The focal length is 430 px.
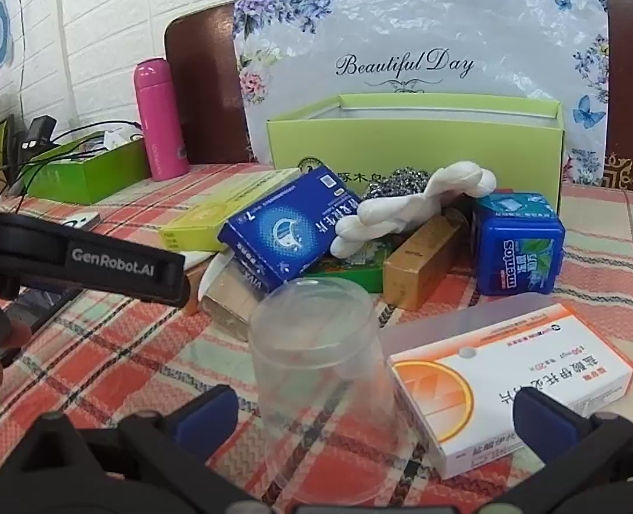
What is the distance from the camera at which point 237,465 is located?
180 millimetres

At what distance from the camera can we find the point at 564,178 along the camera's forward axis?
17.10 inches

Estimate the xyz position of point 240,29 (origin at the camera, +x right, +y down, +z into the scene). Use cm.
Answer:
(-11.8, -32.5, 54.9)

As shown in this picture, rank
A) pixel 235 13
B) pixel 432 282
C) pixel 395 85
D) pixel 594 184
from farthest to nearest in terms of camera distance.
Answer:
pixel 235 13
pixel 395 85
pixel 594 184
pixel 432 282

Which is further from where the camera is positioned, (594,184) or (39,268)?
(594,184)

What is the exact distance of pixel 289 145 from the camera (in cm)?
41.5

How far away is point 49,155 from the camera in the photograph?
29.00 inches

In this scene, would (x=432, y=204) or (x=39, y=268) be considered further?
(x=432, y=204)

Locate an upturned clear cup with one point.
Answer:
[324, 390]

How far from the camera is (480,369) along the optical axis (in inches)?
7.36

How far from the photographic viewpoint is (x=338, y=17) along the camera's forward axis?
0.478m

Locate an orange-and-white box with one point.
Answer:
(512,378)

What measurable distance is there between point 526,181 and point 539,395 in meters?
0.256

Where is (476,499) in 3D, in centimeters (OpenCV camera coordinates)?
(6.3, 9.8, 14.6)

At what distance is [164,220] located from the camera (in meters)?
0.473

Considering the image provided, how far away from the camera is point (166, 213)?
0.491 meters

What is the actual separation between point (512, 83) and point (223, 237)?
36.0cm

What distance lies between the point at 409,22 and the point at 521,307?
0.372m

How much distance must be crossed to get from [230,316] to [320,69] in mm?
386
